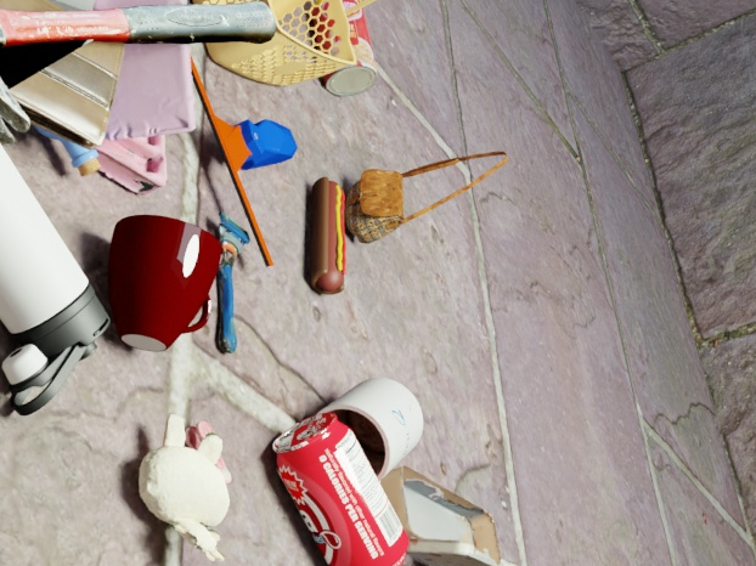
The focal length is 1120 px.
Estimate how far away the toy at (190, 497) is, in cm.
82.4
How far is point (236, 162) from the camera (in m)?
1.107
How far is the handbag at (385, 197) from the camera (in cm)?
127.5
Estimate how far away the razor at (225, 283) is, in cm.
101.3
